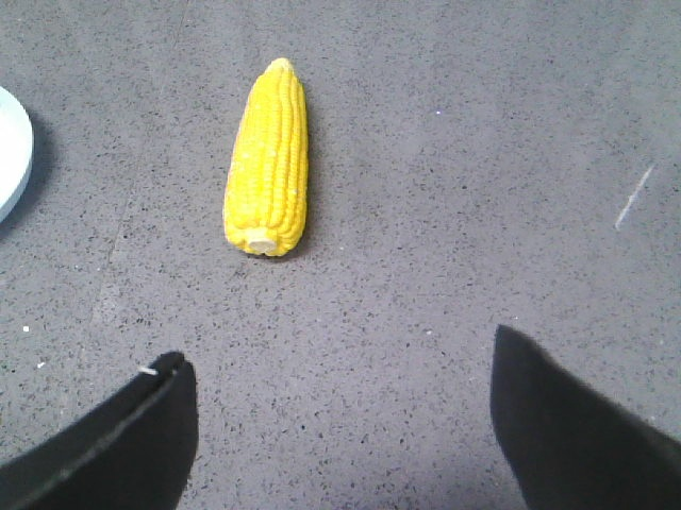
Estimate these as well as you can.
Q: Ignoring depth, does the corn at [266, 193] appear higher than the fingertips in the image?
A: Yes.
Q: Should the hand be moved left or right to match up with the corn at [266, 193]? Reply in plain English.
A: The lateral correction needed for the corn at [266, 193] is to the left.
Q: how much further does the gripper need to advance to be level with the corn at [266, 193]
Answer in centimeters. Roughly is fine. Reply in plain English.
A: The axial distance from the jaws to the corn at [266, 193] is 21 cm.
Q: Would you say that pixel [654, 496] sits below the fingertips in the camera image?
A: Yes.
